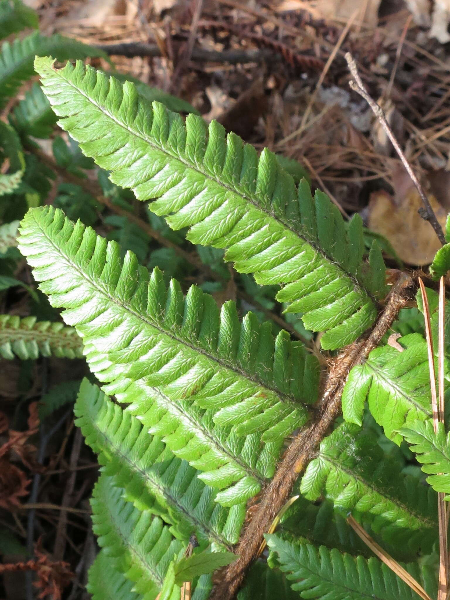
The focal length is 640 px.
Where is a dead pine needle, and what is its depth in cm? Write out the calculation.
Pixel: (277, 521)
Edge pixels: (257, 555), (294, 495)
Apparent span = sqrt((294 - 257)^2 + (555 - 495)^2) = 70 px
Physical span ≈ 1.6 cm
Depth = focal length * physical span / apparent span = 640 * 1.6 / 70 = 14.6 cm
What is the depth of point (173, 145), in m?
0.129
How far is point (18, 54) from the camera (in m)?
0.219
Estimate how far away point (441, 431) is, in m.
0.126
